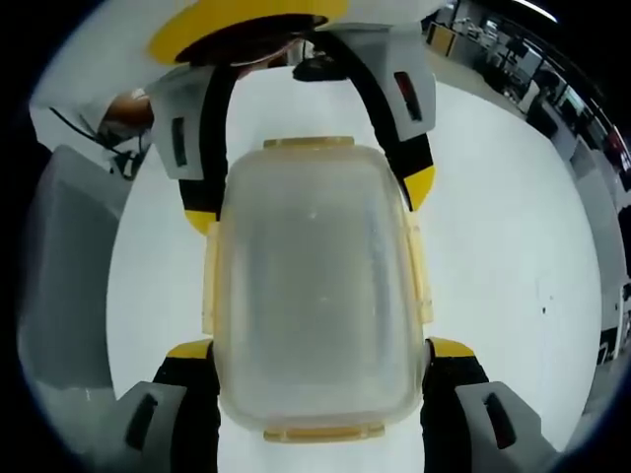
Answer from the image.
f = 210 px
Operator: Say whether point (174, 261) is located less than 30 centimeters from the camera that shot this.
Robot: Yes.
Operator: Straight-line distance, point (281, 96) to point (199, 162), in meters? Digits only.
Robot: 0.27
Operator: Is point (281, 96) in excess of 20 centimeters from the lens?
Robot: Yes.
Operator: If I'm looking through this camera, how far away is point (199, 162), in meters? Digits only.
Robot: 0.08
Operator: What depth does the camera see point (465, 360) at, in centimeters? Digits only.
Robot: 7
